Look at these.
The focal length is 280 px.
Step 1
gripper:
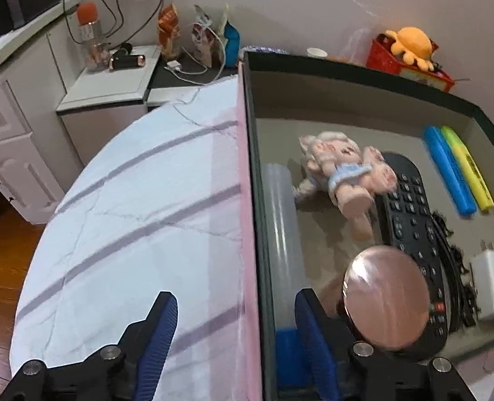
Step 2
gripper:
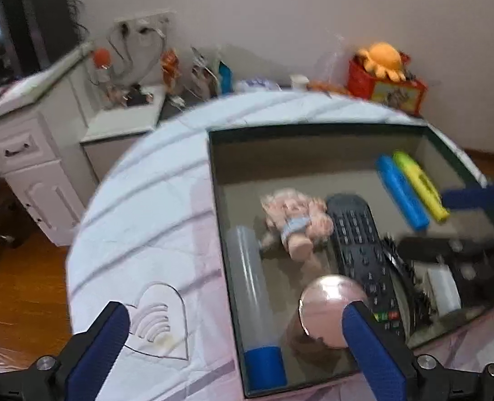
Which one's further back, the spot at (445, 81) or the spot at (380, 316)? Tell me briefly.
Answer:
The spot at (445, 81).
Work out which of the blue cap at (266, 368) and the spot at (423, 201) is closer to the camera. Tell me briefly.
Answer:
Closer: the blue cap at (266, 368)
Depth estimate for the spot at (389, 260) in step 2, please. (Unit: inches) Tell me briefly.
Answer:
8.5 inches or so.
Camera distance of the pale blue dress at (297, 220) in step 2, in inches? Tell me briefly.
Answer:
Around 8.0 inches.
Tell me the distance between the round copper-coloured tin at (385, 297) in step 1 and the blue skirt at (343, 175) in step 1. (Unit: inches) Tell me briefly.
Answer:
Somewhere around 2.7 inches.
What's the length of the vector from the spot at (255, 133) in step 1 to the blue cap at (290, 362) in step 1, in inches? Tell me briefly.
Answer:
About 4.5 inches, straight-line.
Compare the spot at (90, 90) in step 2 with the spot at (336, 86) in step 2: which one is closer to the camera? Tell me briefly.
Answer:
the spot at (90, 90) in step 2
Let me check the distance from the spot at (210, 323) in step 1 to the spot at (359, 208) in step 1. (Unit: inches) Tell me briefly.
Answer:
Just about 3.9 inches.
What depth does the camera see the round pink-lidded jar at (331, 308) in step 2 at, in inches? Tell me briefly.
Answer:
5.8 inches, roughly.
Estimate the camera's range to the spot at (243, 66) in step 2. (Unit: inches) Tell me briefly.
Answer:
44.6 inches.
